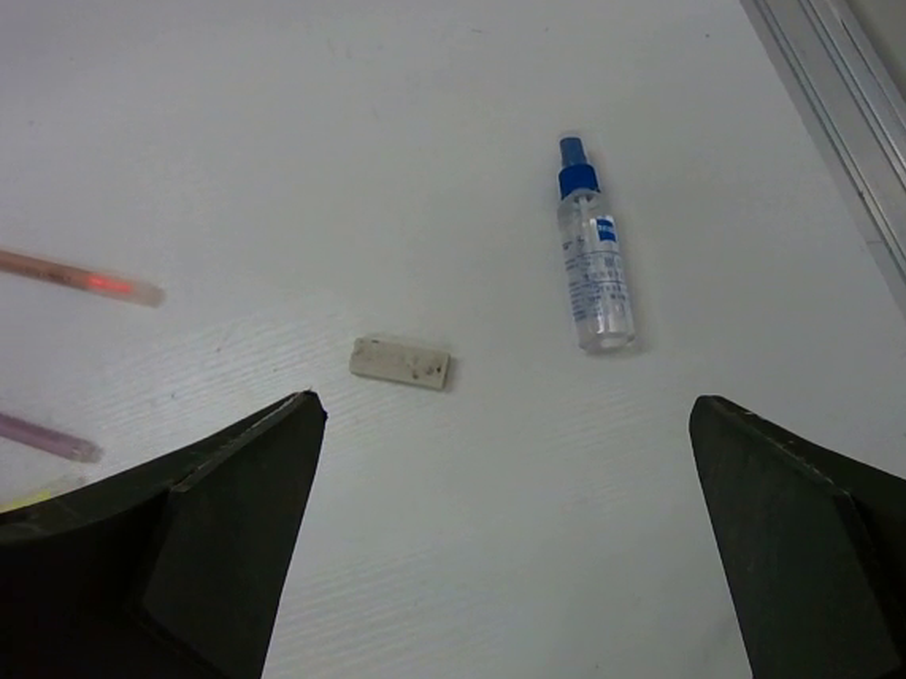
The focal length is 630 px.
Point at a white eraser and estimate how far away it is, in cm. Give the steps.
Pixel: (375, 359)
Endpoints: (352, 354), (446, 372)
Size in pixels = sqrt((446 - 352)^2 + (372 - 354)^2) = 96 px
Real size: about 5.4 cm
Distance from the camera = focal length * real size / size in pixels = 630 * 5.4 / 96 = 35.4 cm
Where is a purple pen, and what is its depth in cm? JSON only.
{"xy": [37, 438], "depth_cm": 34.4}
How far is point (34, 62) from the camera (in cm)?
41.7
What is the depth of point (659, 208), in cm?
37.6
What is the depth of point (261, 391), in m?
0.351
